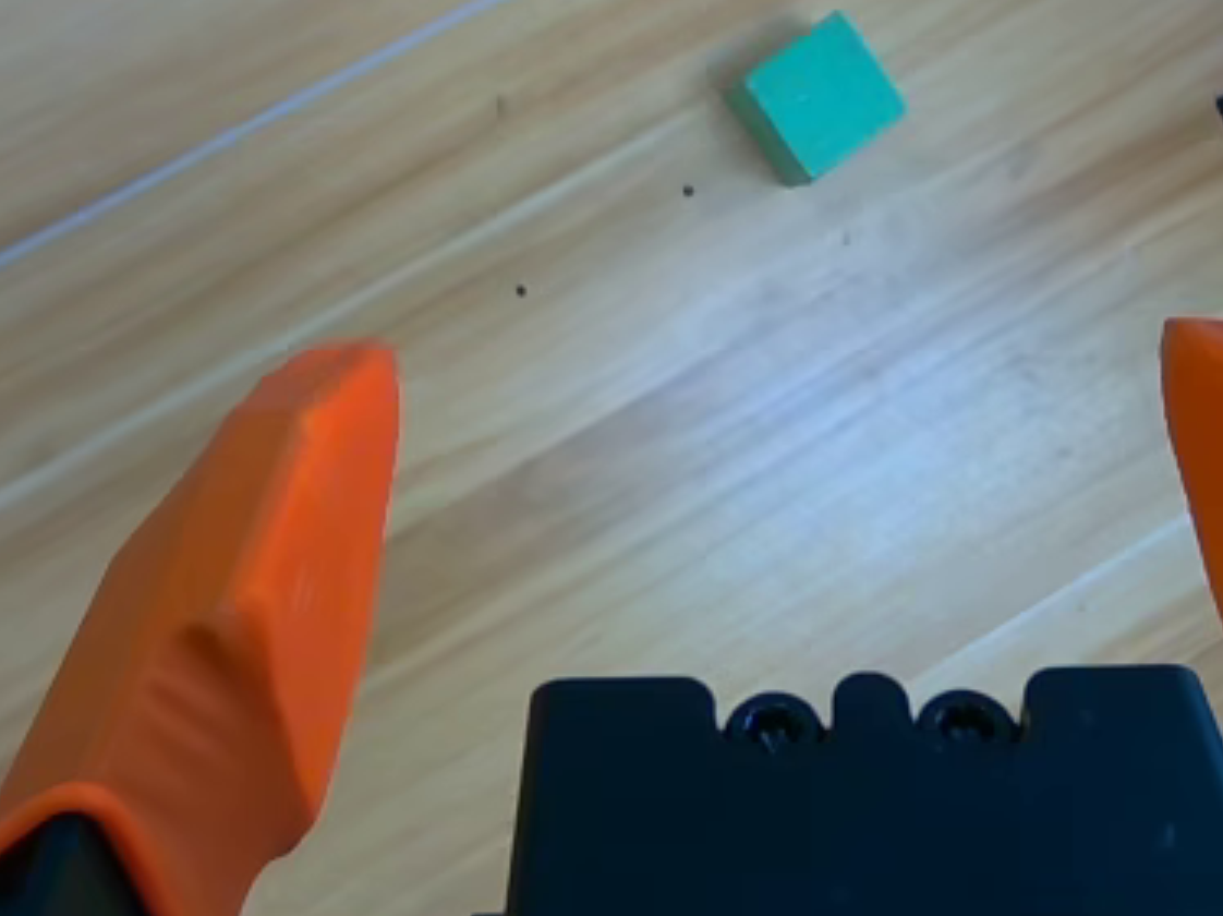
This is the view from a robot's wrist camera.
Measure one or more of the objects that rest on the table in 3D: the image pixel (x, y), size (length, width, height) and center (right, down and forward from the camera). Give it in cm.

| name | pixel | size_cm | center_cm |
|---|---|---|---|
| green cube | [819, 99] | [4.3, 3.9, 4.1] | [6.5, -11.7, 41.7] |

